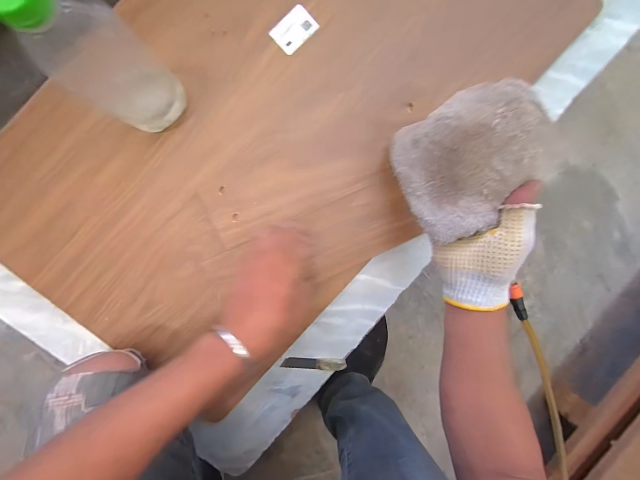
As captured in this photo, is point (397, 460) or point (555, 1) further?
point (555, 1)

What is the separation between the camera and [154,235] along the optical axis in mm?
415

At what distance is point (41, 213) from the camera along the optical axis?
0.396 meters

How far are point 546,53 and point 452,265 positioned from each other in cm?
38.2

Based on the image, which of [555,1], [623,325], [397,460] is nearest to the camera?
[397,460]

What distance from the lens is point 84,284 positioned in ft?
1.349

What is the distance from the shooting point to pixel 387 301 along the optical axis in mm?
473

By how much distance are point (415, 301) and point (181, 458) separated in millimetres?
473

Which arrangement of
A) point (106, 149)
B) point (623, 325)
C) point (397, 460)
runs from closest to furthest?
1. point (397, 460)
2. point (106, 149)
3. point (623, 325)

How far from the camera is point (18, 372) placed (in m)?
0.542

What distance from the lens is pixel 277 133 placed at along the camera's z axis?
0.414 metres

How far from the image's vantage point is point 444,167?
31.8 cm

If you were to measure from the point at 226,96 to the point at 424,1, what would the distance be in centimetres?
32.9

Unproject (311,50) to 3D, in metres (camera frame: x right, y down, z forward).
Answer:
(-0.013, -0.274, 0.410)

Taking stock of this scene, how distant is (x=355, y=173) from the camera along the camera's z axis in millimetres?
415

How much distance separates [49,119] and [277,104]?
306mm

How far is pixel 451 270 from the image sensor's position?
1.058 feet

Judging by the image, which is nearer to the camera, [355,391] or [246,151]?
[246,151]

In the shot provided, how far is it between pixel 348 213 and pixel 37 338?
0.498 m

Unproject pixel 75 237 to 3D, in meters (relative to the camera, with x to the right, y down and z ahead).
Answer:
(-0.349, -0.003, 0.404)

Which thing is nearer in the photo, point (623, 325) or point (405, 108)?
point (405, 108)

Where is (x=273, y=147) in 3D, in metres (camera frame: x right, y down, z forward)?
(-0.068, -0.135, 0.414)

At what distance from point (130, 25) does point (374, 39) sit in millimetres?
330
